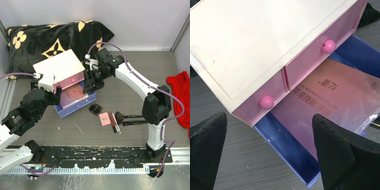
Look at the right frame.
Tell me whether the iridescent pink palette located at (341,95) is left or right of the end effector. right
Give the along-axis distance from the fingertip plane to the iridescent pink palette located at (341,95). 3.3 in
